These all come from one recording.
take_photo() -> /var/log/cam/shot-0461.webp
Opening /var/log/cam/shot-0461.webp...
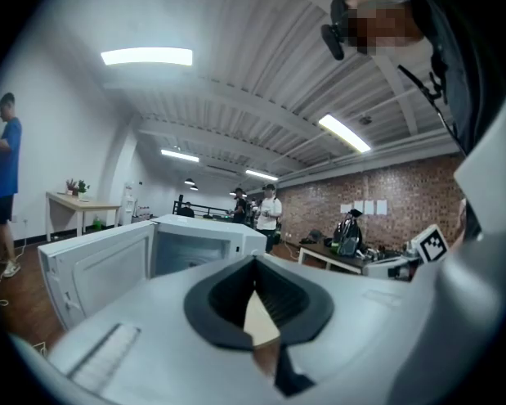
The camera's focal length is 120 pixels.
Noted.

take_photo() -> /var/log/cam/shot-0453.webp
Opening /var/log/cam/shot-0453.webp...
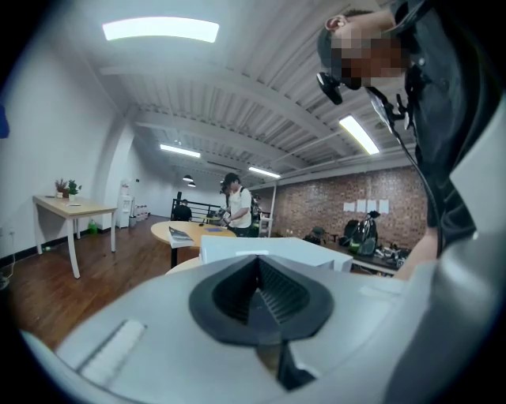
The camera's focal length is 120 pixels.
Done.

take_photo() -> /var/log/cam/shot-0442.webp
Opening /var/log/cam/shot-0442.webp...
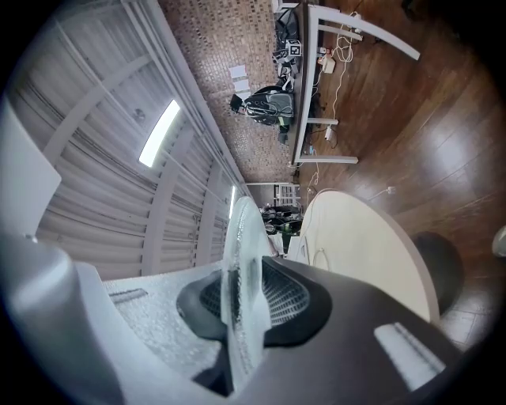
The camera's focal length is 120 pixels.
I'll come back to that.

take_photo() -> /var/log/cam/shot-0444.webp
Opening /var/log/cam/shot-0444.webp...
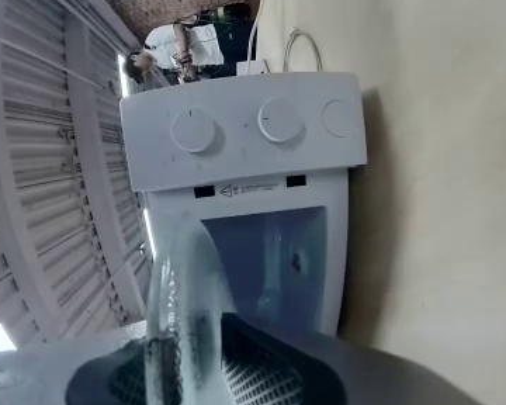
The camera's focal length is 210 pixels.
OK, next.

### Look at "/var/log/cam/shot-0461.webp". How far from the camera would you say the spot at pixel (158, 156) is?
3.62 m

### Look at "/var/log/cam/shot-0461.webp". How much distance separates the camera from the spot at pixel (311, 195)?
3.56 m

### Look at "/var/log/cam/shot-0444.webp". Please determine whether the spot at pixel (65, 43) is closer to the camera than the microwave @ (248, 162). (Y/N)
N

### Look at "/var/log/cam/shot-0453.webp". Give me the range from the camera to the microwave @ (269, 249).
0.34 m

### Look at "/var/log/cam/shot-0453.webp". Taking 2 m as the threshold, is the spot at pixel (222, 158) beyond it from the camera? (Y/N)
Y

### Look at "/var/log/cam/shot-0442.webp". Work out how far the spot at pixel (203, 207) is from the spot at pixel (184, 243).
1.05 m

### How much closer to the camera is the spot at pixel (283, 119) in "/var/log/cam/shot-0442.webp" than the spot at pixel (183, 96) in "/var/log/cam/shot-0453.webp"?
0.81 m

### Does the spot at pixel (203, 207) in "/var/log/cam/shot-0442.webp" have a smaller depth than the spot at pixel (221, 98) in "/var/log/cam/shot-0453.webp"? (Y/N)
N

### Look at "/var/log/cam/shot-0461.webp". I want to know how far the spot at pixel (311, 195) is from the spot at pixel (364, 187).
1.55 m

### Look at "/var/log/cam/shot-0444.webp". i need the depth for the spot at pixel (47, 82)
1.57 m

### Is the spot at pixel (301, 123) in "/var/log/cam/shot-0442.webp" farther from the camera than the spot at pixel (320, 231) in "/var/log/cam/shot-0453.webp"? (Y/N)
N

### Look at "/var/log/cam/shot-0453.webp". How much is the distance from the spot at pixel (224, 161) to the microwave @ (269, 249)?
4.30 m

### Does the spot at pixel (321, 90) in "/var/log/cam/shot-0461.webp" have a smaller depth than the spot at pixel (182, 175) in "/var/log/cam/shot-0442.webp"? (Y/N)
Y

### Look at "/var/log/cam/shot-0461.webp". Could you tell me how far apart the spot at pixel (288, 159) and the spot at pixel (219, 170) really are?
2.62 m

